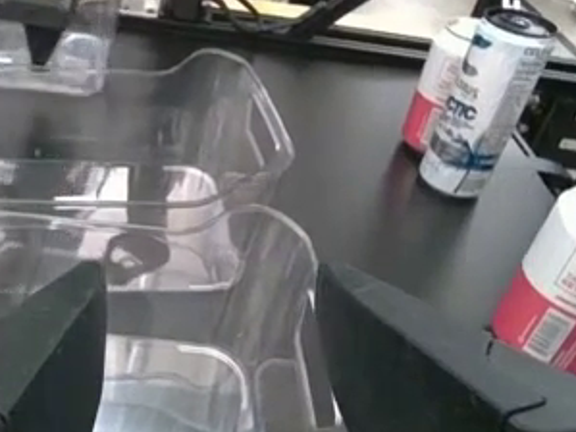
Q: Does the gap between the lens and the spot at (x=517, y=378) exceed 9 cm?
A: No.
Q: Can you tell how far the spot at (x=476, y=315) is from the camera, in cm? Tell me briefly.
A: Roughly 46.9 cm.
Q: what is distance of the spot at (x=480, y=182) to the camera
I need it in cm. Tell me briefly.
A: Approximately 58.4 cm.
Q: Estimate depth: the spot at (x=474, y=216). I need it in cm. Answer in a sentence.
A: I'd estimate 57.2 cm.
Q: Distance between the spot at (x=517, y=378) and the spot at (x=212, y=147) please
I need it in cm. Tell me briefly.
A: Roughly 46.1 cm in a straight line.
